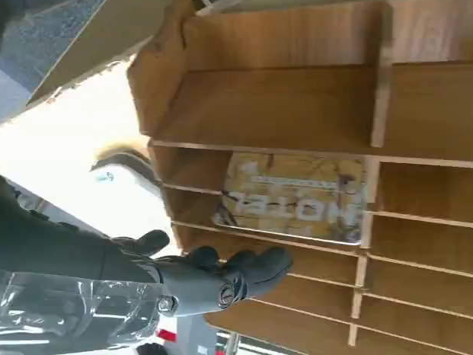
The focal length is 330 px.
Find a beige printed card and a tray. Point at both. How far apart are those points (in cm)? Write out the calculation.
Beige printed card: at (293, 197), depth: about 12.4 cm
Tray: at (282, 103), depth: about 15.2 cm
Gap across the image: about 4.1 cm
Depth gap = 15.2 - 12.4 = 2.8 cm
Straight-line distance = sqrt(gap across the image^2 + depth gap^2) = sqrt(4.1^2 + 2.8^2) = 5.0 cm
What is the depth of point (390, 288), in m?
0.17
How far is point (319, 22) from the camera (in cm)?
14.8
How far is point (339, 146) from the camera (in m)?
0.13
